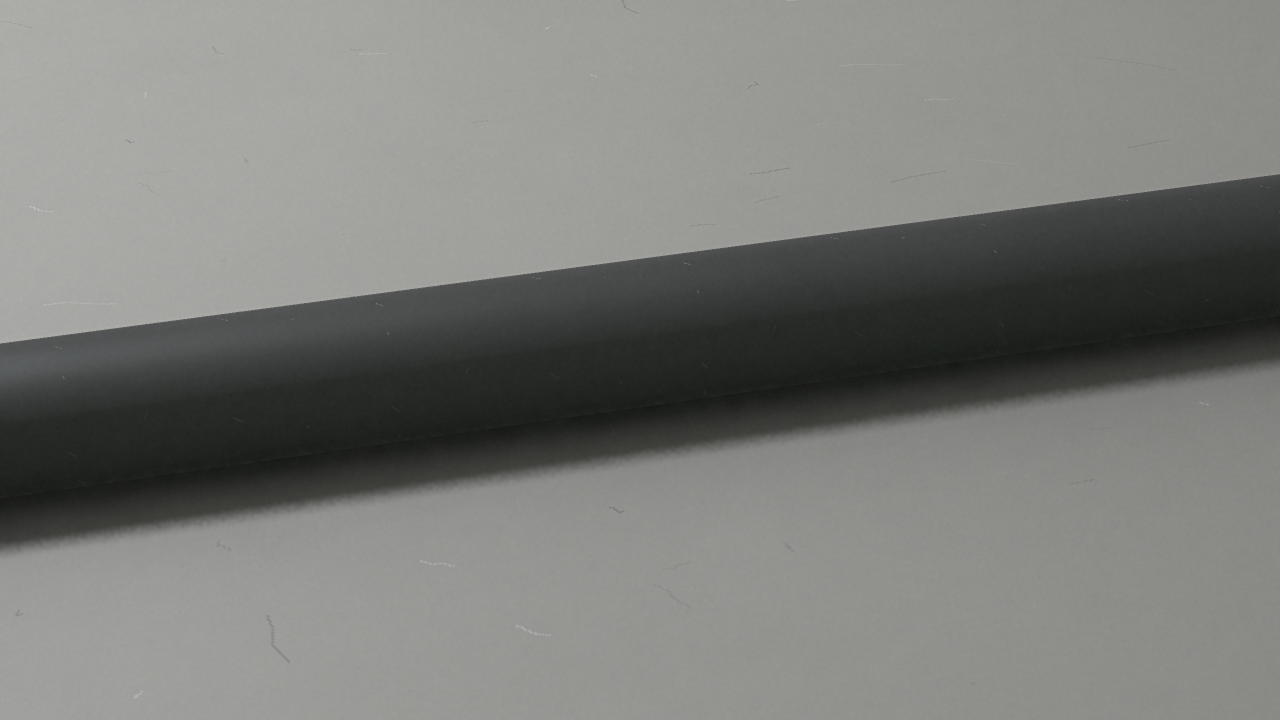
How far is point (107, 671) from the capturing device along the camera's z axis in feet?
1.221

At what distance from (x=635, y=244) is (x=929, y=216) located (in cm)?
5.7

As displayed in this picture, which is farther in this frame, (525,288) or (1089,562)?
(525,288)

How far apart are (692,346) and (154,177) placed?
0.511ft

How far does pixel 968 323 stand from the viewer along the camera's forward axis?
429mm

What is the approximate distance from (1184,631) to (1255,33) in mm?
239

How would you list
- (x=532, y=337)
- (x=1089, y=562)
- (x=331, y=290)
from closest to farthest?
1. (x=1089, y=562)
2. (x=532, y=337)
3. (x=331, y=290)

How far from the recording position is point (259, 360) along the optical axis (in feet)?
1.337

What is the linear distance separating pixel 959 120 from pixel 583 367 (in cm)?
15.1

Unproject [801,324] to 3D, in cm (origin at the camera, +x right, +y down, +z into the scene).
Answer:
(2.6, -0.6, 42.3)

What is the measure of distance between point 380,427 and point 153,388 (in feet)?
0.120

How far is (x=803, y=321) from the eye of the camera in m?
0.423

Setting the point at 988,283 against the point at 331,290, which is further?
the point at 331,290

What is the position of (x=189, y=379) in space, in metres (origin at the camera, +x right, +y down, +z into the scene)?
(-0.071, 0.003, 0.405)

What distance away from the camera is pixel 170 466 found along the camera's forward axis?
41.1 cm

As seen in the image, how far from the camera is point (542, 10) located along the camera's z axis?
1.979 feet

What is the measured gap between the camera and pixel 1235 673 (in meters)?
0.361

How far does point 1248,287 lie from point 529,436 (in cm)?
12.5

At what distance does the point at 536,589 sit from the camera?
387 millimetres

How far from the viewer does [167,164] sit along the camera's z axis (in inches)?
20.95

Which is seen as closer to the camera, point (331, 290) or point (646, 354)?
point (646, 354)

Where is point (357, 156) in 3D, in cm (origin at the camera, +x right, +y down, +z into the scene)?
(-5.8, -4.2, 53.2)

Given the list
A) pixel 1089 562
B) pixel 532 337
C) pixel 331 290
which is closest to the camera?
pixel 1089 562
